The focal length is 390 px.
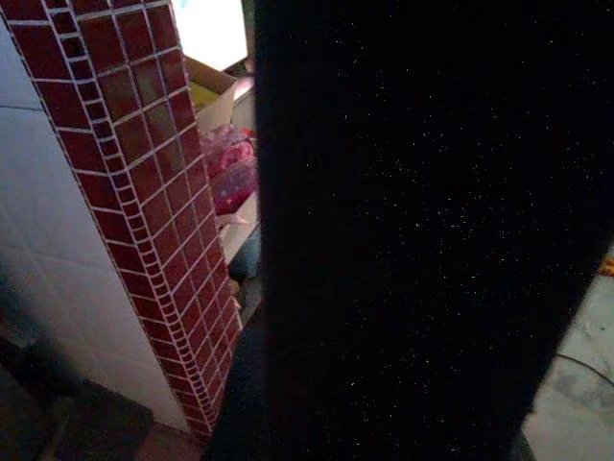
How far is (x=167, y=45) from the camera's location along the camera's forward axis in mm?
445

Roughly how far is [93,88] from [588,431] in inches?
41.12

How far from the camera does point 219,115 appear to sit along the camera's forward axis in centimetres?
81.9

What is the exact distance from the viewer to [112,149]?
385mm

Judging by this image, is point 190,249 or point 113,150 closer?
point 113,150

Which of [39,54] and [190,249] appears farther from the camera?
[190,249]

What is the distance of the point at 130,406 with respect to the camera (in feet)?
2.697

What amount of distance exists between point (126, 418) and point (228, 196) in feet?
1.690

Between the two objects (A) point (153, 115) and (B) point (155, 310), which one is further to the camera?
(B) point (155, 310)

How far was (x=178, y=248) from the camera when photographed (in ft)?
1.729

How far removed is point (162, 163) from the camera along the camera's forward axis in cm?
46.6

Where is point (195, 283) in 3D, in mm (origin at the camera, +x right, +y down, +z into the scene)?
(-170, 84, 586)

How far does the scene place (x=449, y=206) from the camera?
0.172ft

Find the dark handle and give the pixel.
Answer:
[422,240]

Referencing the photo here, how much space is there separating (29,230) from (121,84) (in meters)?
0.279

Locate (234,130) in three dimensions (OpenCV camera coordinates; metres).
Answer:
(-0.149, -0.197, 0.786)

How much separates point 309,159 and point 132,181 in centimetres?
41.5

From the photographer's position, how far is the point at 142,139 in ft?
1.390
